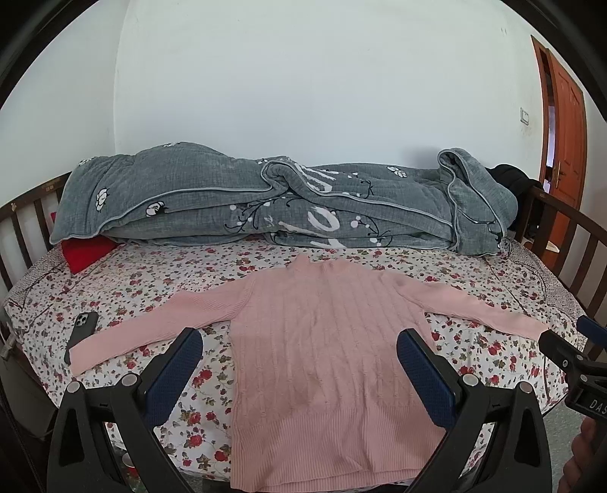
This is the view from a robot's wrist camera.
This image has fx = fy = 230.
1. Please report the distance between the lens and the surface at x=209, y=112.
[A] 0.779 m
[B] 1.346 m
[C] 2.325 m
[D] 0.451 m
[A]
2. Please report the distance between the lens and the surface at x=277, y=432.
[A] 0.445 m
[B] 0.241 m
[B]
3. Please report the distance between the lens and the surface at x=176, y=219.
[A] 0.617 m
[B] 0.333 m
[A]
4. Please report the distance between the lens and the surface at x=263, y=395.
[A] 0.568 m
[B] 2.258 m
[C] 0.285 m
[D] 1.133 m
[C]
5. Please report the distance between the lens and the surface at x=128, y=175.
[A] 0.291 m
[B] 2.404 m
[C] 0.589 m
[D] 1.190 m
[C]
6. Please report the distance between the lens and the surface at x=141, y=349.
[A] 0.161 m
[B] 0.331 m
[B]
7. Depth of the surface at x=165, y=199 from the viewer?
[A] 0.893 m
[B] 0.578 m
[B]
8. What is the true 3D distance from the surface at x=263, y=395 to the surface at x=277, y=432?
[A] 0.059 m
[B] 0.098 m
[A]
